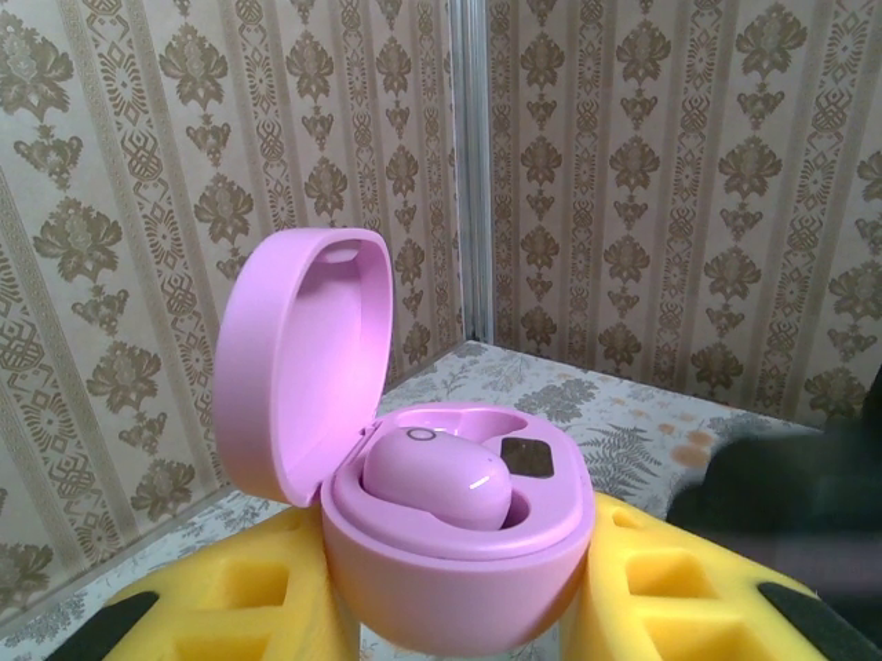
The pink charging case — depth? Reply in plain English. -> The distance between the camera and the pink charging case comes out to 6.0 cm.
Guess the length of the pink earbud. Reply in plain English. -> At its longest, the pink earbud measures roughly 2.0 cm.
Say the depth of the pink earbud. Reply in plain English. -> The distance between the lens and the pink earbud is 6.8 cm.
